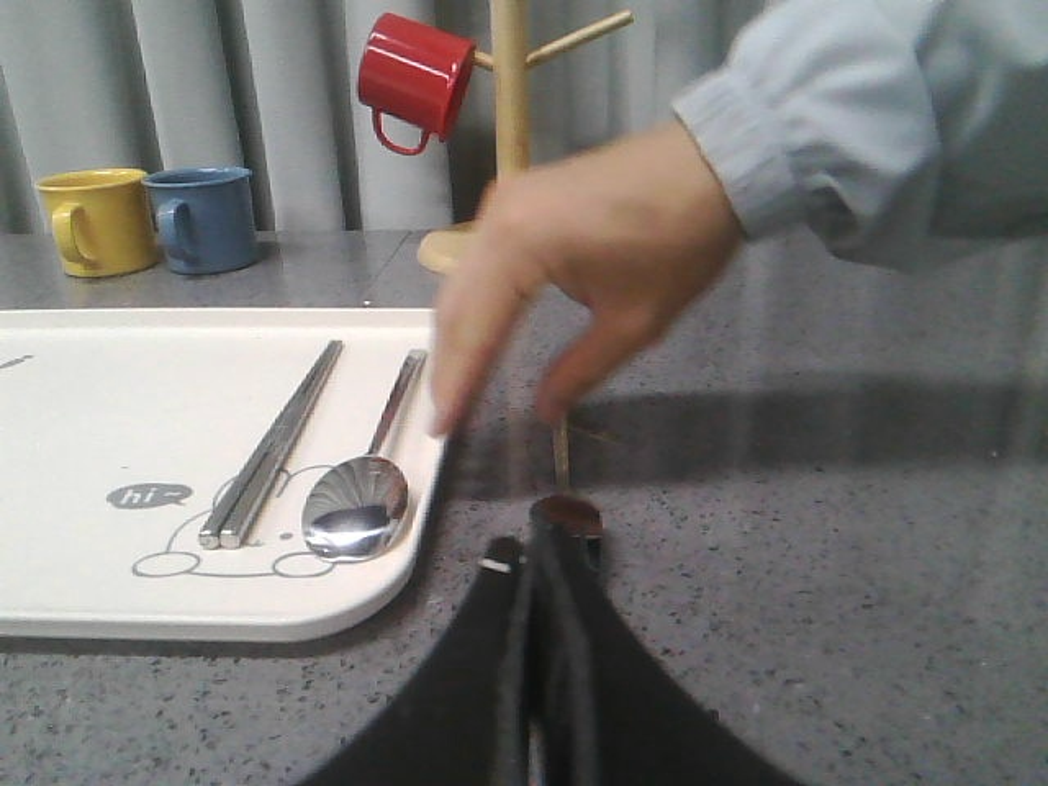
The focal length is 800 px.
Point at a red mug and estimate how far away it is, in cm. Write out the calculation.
Pixel: (416, 66)
Opposite edges: (359, 70), (460, 104)
Span in the image = sqrt((460 - 359)^2 + (104 - 70)^2) = 107 px
Physical span ≈ 7.3 cm
Depth = focal length * physical span / span in the image = 800 * 7.3 / 107 = 54.6 cm
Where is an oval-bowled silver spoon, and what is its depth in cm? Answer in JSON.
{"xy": [354, 508], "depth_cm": 28.4}
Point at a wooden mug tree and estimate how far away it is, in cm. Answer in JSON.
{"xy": [442, 246], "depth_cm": 61.6}
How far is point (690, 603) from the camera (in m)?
0.248
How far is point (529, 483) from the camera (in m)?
0.316
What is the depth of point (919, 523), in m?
0.283
